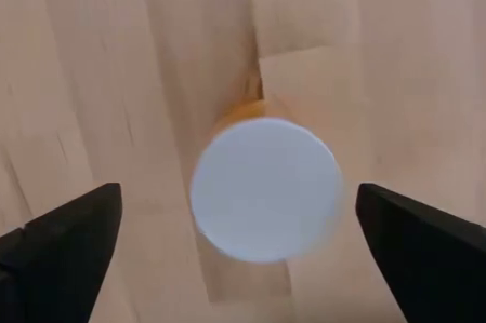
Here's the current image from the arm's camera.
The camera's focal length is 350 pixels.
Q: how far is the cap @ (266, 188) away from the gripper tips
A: roughly 0.6 in
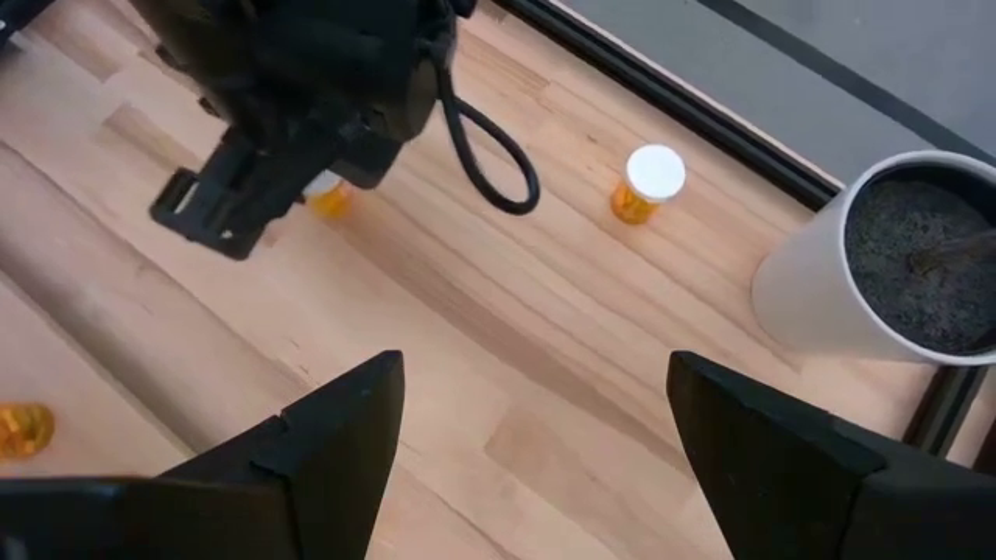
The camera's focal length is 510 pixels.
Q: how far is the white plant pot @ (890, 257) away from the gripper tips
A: roughly 12.5 in
